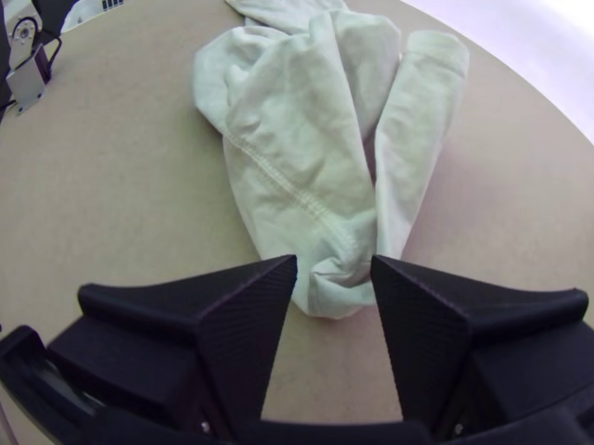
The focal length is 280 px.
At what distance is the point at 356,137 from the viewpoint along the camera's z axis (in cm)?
11.8

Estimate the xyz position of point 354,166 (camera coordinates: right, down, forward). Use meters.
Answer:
(0.024, -0.024, 0.117)

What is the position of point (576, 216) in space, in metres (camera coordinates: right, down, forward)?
(0.274, 0.005, 0.178)

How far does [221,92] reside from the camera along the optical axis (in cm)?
17.7

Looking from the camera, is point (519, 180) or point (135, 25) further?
point (135, 25)

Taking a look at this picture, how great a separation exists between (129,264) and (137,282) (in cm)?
1.3

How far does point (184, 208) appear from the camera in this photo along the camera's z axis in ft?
0.572

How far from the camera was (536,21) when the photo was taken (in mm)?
252

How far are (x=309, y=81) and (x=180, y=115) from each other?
0.476ft

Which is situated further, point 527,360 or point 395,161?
point 395,161

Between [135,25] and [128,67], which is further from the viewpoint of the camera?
[135,25]

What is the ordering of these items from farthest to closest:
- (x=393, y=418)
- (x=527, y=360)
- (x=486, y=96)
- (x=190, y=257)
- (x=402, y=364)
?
(x=486, y=96) > (x=190, y=257) > (x=393, y=418) > (x=402, y=364) > (x=527, y=360)

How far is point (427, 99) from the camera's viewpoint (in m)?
0.117

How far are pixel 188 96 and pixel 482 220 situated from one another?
10.51 inches

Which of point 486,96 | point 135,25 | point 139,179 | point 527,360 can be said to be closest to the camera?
point 527,360

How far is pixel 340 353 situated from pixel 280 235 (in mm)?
69

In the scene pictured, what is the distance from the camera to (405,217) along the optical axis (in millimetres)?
125

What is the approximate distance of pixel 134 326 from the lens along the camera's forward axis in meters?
0.043

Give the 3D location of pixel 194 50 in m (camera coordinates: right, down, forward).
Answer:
(-0.127, -0.192, 0.269)

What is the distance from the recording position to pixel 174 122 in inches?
8.31

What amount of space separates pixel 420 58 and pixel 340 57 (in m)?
0.042

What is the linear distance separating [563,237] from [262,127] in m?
0.262

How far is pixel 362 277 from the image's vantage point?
12.2cm
